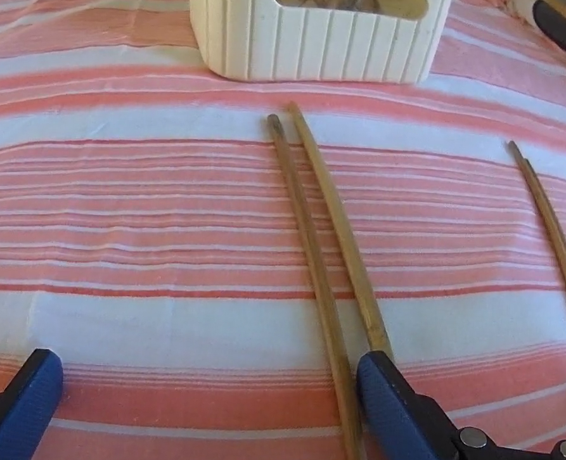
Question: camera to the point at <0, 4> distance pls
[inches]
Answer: About 12.3 inches from the camera.

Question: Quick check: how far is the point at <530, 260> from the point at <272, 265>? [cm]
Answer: It comes to 12.5 centimeters.

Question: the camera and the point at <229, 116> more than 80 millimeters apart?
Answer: Yes

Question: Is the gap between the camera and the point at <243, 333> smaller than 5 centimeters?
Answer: No

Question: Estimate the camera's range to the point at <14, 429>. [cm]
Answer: 6.6 centimeters.

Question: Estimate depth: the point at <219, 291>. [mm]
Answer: The depth is 126 millimeters.

